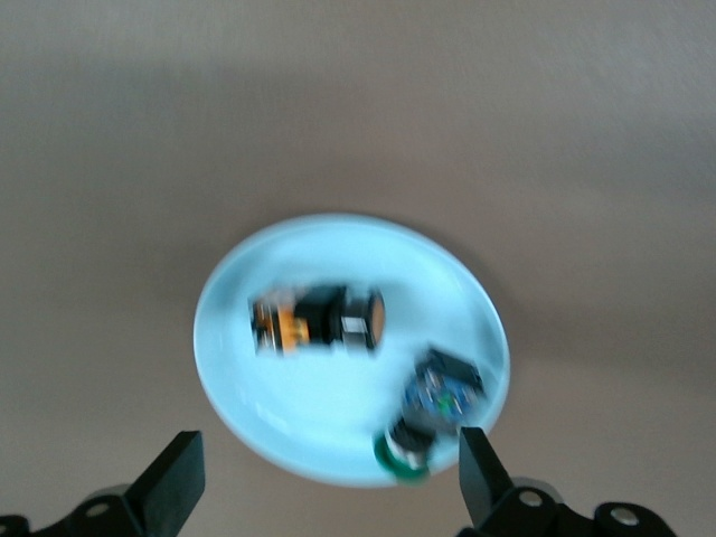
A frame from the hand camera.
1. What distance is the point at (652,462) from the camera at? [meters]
~0.274 meters
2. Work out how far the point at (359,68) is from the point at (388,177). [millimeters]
~52 millimeters
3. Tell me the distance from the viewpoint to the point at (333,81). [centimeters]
~20.4 centimeters
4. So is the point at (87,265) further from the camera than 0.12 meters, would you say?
Yes
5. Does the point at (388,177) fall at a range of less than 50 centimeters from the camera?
Yes
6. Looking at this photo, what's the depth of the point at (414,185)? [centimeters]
~22.1 centimeters
